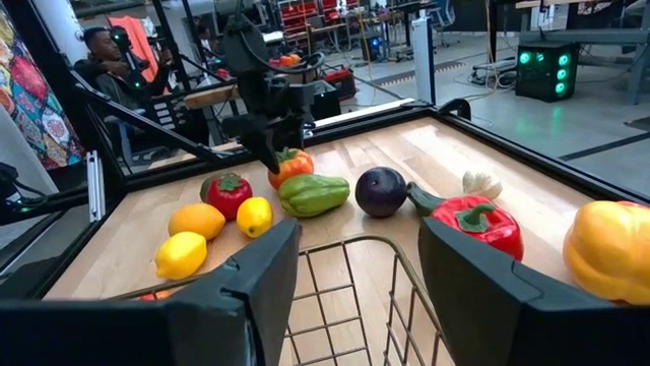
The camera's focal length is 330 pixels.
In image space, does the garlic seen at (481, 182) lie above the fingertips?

yes

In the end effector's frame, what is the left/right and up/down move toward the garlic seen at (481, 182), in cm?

right: 18.9 cm, down: 8.9 cm

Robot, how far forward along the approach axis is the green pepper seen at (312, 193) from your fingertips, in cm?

31.7 cm

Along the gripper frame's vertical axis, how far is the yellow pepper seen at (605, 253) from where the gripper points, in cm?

down: 8.2 cm

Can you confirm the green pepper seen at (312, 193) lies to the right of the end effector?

no

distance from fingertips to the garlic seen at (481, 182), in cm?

35.9 cm

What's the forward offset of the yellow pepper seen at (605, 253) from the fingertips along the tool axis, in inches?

4.6 in

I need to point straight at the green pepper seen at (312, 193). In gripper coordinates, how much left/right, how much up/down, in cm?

left: 2.8 cm, down: 11.5 cm

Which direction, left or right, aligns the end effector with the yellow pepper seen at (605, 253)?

right

